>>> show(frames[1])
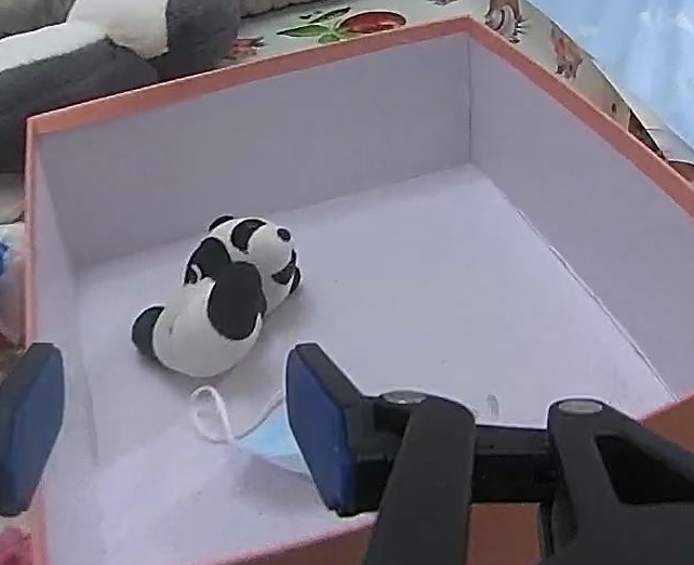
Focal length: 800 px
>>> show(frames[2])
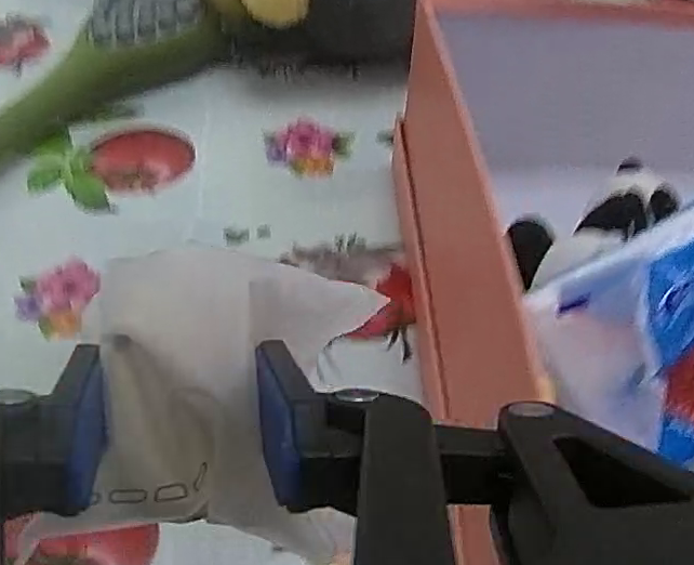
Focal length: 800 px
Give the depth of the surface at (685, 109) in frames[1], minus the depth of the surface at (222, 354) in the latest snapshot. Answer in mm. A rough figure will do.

502 mm

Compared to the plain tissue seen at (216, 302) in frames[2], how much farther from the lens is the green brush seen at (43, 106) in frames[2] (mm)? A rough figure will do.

347 mm

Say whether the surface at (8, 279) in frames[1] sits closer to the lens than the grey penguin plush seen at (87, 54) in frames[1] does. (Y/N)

Y

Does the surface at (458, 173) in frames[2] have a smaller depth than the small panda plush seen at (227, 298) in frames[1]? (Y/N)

Y

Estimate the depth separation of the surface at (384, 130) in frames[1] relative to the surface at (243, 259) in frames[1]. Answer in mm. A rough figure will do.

99 mm

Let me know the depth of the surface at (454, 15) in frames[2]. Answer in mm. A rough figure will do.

429 mm

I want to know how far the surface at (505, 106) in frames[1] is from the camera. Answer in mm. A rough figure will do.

522 mm

